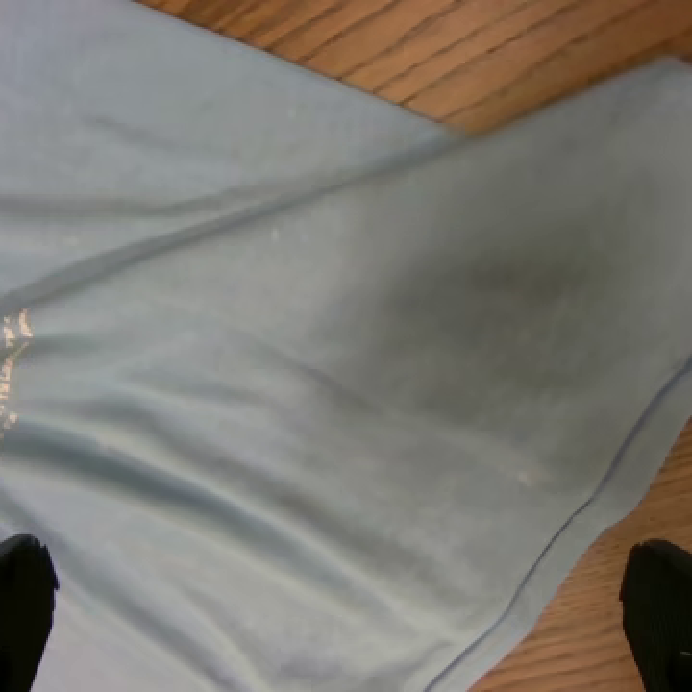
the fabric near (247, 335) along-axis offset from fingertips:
159 millimetres.
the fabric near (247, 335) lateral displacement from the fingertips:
37 millimetres left.
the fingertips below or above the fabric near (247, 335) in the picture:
Below.
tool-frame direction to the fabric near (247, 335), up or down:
Down.
